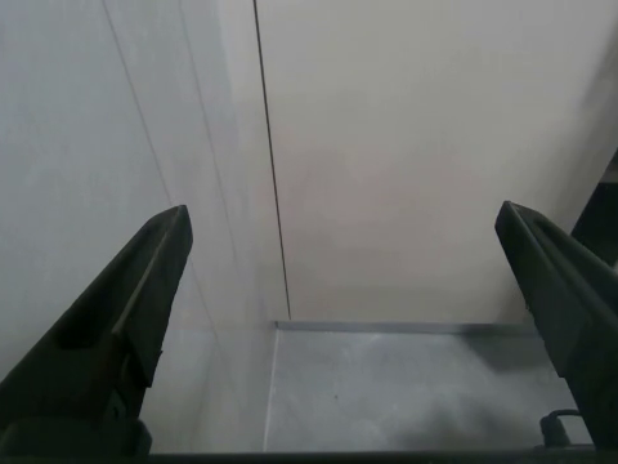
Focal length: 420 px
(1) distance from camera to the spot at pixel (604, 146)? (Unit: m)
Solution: 0.515 meters
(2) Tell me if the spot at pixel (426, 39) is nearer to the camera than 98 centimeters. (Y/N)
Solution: Y
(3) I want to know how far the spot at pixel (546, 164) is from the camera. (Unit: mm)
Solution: 533 millimeters
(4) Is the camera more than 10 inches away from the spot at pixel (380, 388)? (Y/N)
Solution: Y
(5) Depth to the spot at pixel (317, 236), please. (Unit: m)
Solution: 0.639 meters
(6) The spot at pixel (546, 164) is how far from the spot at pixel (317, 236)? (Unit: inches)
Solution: 12.9 inches
